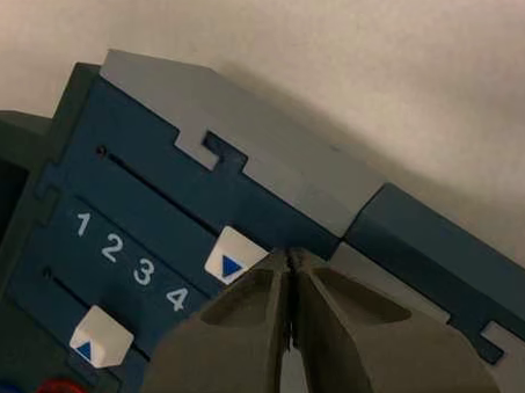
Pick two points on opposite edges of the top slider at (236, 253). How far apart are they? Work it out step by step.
Physical span ≈ 1.5 cm
Endpoints: (218, 280), (247, 238)
Span in pixels = √((247 − 218)² + (280 − 238)²) = 51 px
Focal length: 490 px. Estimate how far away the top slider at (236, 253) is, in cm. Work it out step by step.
Distance from the camera = focal length × physical span ÷ span in pixels = 490 × 1.5 ÷ 51 = 14.4 cm
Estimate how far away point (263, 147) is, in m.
0.152
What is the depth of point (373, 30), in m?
0.216
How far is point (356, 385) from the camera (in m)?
0.077
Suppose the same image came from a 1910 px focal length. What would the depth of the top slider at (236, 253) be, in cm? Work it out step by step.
Distance from the camera = focal length × physical span ÷ span in pixels = 1910 × 1.5 ÷ 51 = 56.2 cm
